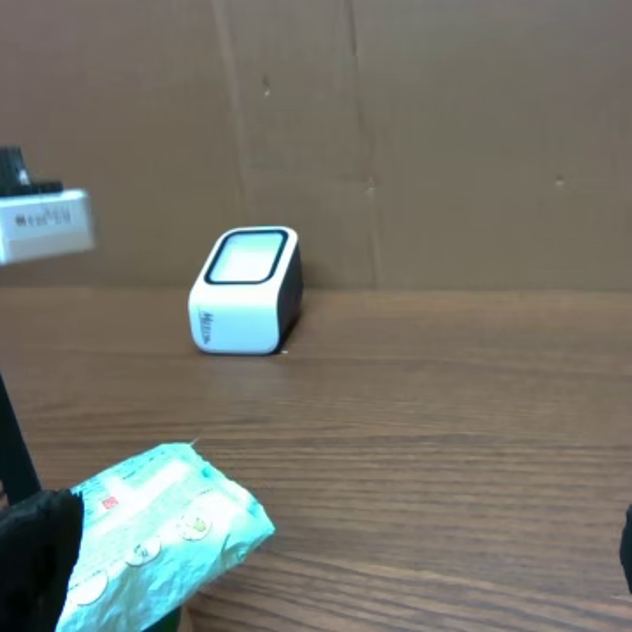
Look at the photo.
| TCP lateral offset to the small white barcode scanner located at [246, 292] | 10 centimetres to the left |
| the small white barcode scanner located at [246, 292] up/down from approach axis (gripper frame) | 13 centimetres down |
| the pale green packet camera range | 21 centimetres |
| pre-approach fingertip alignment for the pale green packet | 7 centimetres to the left, 9 centimetres down |
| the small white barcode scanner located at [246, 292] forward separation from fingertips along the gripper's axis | 41 centimetres |
